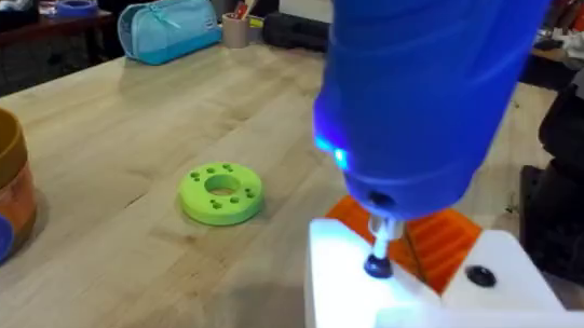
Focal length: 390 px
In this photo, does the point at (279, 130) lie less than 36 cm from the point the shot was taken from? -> no
